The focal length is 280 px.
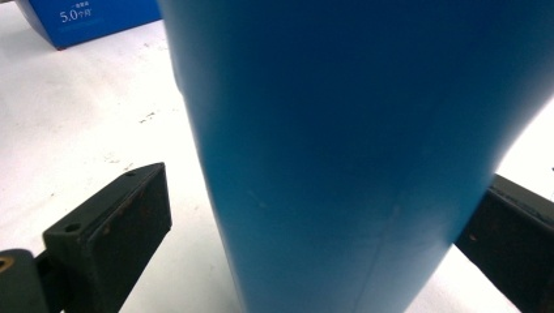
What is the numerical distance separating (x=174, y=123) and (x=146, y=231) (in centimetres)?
17.0

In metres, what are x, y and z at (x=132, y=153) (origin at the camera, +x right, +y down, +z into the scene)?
(-0.106, -0.003, 0.209)

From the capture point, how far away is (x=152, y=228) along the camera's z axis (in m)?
0.081

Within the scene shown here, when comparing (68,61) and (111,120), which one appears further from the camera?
(68,61)

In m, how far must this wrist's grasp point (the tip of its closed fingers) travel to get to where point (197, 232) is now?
0.083

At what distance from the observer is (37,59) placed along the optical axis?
1.017 ft

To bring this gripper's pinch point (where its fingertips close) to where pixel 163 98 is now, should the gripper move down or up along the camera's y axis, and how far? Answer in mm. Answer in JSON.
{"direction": "up", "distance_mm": 62}

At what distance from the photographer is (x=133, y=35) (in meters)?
0.352

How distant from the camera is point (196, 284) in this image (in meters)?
0.144

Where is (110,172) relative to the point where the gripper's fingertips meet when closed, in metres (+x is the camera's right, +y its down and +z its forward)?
(-0.124, 0.003, 0.084)

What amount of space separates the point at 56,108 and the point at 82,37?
137 millimetres

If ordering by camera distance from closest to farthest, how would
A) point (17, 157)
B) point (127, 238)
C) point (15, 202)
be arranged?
1. point (127, 238)
2. point (15, 202)
3. point (17, 157)

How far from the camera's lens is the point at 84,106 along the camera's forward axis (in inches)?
9.83

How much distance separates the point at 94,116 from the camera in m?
0.239

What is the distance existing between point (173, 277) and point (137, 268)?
3.20 inches

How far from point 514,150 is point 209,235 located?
0.230 meters

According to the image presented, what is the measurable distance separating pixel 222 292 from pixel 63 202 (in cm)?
12.1

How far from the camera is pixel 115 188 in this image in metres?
0.073

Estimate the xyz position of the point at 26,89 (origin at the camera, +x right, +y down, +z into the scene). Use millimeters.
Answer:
(-237, -65, 268)

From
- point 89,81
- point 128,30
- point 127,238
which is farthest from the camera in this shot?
point 128,30

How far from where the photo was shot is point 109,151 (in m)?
0.210

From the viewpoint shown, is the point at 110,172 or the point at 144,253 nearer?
the point at 144,253

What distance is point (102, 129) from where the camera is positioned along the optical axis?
228 millimetres

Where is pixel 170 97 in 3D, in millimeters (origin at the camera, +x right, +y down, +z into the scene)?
(-97, -55, 260)

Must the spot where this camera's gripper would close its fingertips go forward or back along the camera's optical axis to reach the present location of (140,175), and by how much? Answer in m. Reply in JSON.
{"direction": "back", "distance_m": 0.033}

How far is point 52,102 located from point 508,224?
0.324 metres

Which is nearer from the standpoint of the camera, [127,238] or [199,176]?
[127,238]
